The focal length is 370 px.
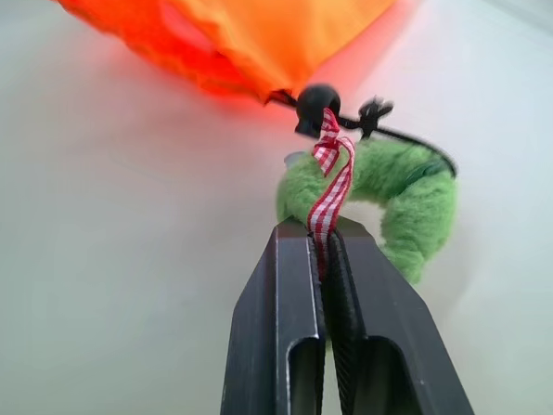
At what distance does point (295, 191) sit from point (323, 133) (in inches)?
0.90

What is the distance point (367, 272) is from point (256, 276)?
0.021 metres

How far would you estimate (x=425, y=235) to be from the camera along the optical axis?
3.85 inches

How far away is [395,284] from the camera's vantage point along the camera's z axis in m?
0.066

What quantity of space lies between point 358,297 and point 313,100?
0.079m

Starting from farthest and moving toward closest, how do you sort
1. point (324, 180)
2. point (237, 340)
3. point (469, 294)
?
point (469, 294), point (324, 180), point (237, 340)

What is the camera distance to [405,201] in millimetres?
103

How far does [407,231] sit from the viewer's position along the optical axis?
0.325ft

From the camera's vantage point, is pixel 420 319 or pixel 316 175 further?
pixel 316 175

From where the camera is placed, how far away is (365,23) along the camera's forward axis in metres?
0.217

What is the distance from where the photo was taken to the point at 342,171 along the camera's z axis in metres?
0.100

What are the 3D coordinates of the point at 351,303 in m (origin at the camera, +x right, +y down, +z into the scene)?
(0.013, 0.016, 0.063)

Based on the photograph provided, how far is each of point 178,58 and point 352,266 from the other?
0.130 m

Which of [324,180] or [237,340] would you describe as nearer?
[237,340]

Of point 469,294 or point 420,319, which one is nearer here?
point 420,319

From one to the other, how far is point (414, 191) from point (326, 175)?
0.026 m

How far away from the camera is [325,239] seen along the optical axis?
0.082 metres

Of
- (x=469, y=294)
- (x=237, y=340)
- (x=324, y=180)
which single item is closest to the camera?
(x=237, y=340)

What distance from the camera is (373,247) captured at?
0.238 ft

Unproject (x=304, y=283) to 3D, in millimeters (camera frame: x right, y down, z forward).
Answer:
(5, 13, 65)

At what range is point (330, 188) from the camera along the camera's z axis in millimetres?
94

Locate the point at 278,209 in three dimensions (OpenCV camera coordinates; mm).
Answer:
(1, 0, 100)

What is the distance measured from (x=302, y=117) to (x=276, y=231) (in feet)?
0.193
